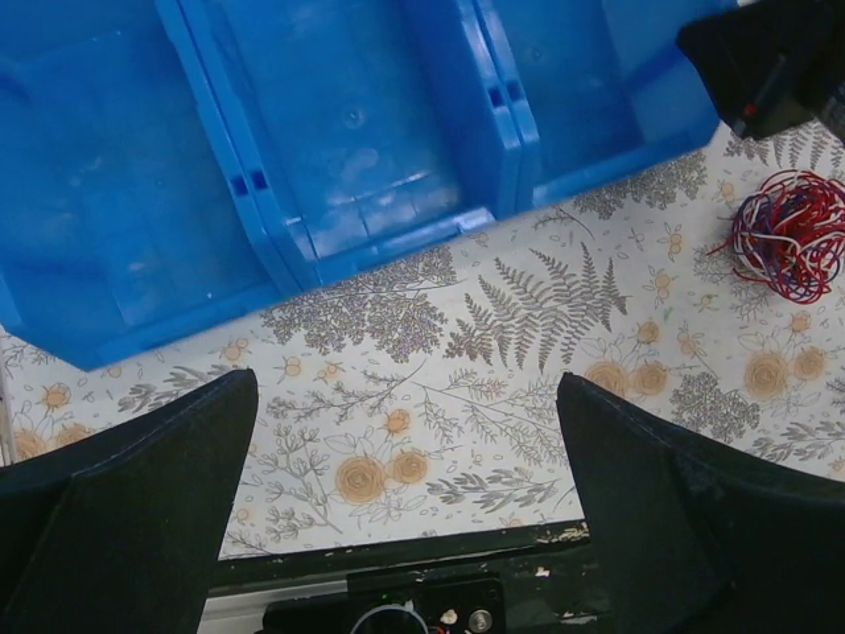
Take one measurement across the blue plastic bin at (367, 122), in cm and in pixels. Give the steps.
Actual size ≈ 16.1 cm
Opposite edges: (218, 151), (489, 53)
Apparent size = √((489 − 218)² + (151 − 53)²) = 288 px
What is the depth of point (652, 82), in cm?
38.2
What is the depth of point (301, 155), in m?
0.392
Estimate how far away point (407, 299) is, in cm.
41.0
